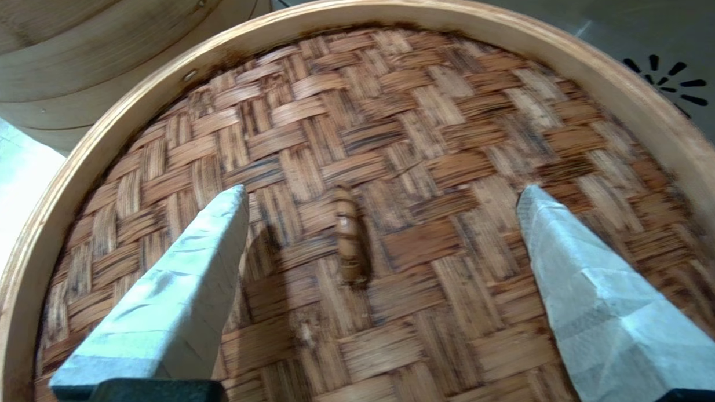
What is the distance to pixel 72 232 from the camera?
16.5 cm

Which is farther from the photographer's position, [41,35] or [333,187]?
[41,35]

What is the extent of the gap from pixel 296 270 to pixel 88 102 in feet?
0.724

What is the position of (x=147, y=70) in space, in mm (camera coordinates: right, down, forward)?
(-147, -91, 258)

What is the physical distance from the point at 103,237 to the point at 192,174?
4.6 centimetres

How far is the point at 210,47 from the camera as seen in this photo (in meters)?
0.190

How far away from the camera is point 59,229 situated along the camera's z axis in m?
0.164

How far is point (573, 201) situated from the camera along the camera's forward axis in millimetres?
133

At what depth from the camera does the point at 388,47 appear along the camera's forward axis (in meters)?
0.184

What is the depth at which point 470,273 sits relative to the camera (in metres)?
0.123

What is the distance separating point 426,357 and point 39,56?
0.879 ft

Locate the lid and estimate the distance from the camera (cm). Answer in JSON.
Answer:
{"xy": [445, 141], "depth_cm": 15.0}

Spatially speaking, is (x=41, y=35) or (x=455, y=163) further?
(x=41, y=35)

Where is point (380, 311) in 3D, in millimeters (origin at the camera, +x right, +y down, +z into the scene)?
(7, 36, 121)

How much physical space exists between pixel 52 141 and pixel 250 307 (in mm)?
249

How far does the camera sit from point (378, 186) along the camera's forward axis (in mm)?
144

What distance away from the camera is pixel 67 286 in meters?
0.152

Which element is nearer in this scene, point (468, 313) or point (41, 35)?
point (468, 313)
